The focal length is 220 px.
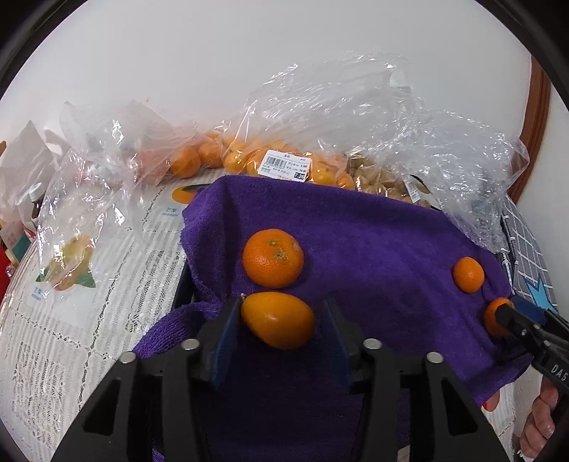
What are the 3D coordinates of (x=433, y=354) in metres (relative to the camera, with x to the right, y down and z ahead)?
(0.060, 0.042, 0.062)

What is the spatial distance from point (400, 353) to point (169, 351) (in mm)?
144

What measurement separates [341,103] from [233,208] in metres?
0.221

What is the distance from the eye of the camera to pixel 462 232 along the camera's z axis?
0.664 ft

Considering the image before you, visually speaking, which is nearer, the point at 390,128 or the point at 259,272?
the point at 259,272

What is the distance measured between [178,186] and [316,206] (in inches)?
6.33

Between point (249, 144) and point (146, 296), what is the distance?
0.697ft

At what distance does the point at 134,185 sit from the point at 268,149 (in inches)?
6.47

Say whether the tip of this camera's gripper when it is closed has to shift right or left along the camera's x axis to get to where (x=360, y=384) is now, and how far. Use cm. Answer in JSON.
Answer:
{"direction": "right", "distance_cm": 2.9}

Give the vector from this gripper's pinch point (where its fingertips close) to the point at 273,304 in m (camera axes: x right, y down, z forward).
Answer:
(-0.004, -0.004, -0.019)

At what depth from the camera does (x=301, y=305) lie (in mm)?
115

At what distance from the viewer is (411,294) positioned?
16.4 cm

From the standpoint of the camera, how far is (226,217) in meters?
0.168

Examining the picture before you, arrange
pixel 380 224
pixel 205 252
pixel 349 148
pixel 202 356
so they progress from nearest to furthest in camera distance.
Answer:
1. pixel 202 356
2. pixel 205 252
3. pixel 380 224
4. pixel 349 148

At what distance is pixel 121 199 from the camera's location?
0.559 feet

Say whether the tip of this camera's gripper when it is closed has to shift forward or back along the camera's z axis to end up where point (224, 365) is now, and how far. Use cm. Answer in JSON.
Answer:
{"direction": "back", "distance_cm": 5.4}

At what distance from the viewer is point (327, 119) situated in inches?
10.18

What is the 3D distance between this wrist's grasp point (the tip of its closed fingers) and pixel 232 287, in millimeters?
36

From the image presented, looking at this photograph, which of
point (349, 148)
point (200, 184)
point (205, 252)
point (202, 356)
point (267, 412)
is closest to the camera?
point (202, 356)

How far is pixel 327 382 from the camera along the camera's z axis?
0.109 metres

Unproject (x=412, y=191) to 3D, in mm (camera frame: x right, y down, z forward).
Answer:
(170, -72, 240)

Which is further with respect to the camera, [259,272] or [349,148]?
[349,148]

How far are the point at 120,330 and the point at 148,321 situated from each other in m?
0.023

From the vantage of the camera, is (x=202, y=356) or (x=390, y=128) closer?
(x=202, y=356)

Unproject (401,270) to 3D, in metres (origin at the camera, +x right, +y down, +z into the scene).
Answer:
(0.114, 0.023, 0.184)

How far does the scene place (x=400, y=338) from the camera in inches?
5.26

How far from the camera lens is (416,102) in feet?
0.846
